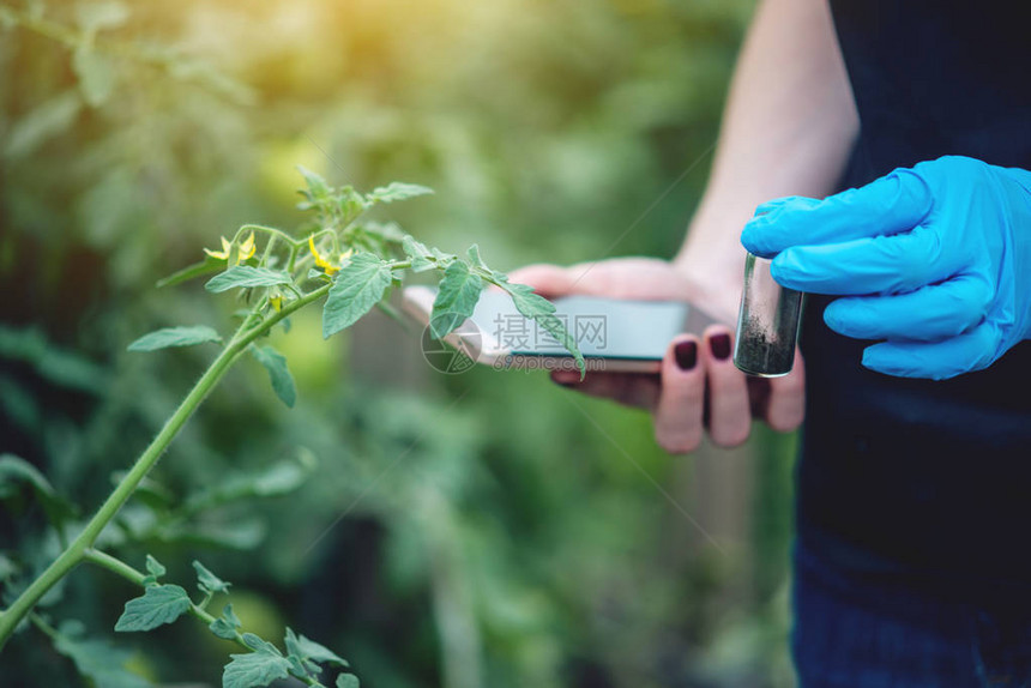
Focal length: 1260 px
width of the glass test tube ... 0.023 m
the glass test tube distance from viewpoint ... 0.465 m
